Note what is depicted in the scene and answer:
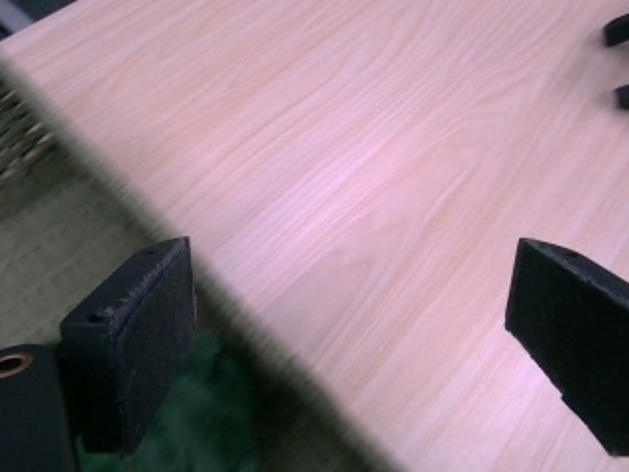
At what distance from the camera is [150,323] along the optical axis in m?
0.07

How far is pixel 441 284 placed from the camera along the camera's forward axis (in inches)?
11.30

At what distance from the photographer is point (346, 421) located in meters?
0.25

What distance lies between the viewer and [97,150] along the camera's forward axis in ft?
1.05

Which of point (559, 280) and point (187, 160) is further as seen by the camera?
point (187, 160)

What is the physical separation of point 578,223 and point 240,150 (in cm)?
25.9

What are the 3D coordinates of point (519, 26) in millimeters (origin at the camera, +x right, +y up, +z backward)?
(199, 203, -410)

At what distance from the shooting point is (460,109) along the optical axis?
358 millimetres

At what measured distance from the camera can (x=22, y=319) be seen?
0.851 feet

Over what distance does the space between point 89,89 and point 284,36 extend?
173 millimetres

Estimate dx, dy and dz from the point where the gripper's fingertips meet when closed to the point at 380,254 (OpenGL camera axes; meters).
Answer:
(0.035, -0.006, -0.182)

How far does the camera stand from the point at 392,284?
0.935ft

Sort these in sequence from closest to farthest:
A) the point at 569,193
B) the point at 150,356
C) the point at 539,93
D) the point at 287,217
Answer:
the point at 150,356, the point at 287,217, the point at 569,193, the point at 539,93

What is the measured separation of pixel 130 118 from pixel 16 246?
125 mm

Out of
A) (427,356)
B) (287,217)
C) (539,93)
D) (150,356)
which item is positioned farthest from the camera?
(539,93)

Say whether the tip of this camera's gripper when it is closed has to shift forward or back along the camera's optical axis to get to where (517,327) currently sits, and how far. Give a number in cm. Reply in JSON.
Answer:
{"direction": "back", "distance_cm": 1.9}

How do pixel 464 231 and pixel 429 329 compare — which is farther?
pixel 464 231

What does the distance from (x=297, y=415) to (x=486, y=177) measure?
22.2 centimetres

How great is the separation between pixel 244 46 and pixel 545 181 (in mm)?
277

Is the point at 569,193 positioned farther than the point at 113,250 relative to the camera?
Yes

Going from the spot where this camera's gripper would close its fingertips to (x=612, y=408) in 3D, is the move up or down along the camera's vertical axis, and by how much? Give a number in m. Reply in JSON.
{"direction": "down", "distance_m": 0.022}

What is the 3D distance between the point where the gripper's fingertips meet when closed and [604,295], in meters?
0.06

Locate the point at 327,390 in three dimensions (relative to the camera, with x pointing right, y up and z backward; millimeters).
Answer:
(8, -92, -253)

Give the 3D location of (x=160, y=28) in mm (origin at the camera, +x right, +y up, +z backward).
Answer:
(-139, 188, -382)

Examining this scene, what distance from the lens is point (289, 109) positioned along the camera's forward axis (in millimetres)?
347

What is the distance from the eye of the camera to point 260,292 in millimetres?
278

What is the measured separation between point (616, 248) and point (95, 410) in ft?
1.15
